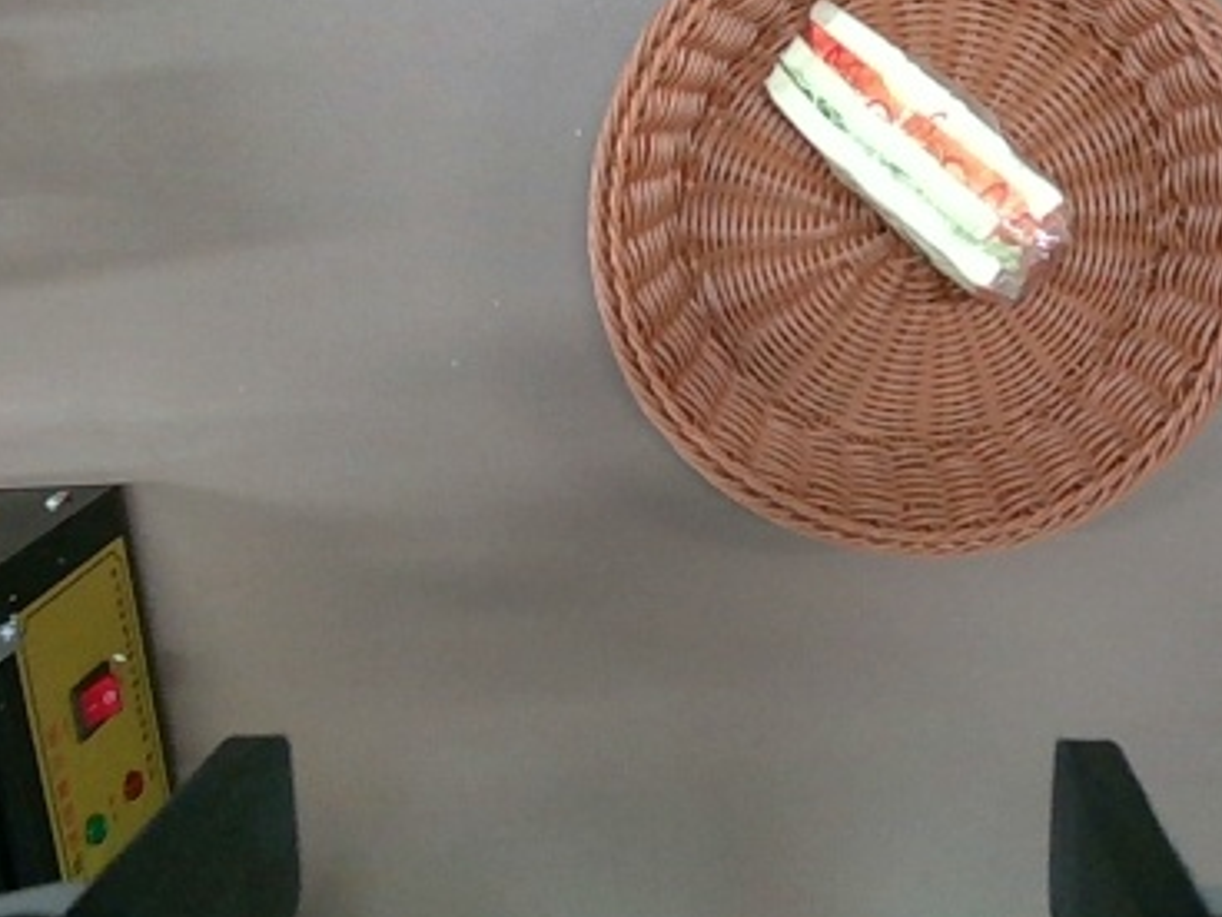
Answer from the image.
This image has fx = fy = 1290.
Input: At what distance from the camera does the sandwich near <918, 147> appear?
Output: Estimated at 50 cm.
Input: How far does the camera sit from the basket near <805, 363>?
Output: Close to 60 cm.
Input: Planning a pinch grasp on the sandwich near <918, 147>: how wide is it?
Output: Maybe 5 cm.
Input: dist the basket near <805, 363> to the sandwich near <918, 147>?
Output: approx 14 cm
